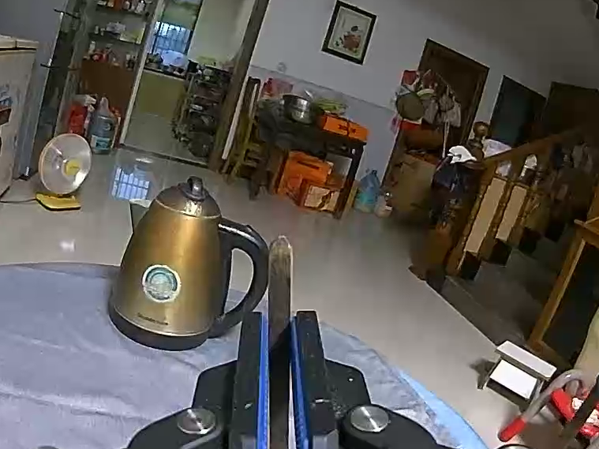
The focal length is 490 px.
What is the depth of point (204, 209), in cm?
65.5
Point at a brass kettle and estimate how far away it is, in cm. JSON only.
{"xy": [168, 294], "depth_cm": 63.1}
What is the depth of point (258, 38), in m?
4.70
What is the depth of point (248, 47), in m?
4.73
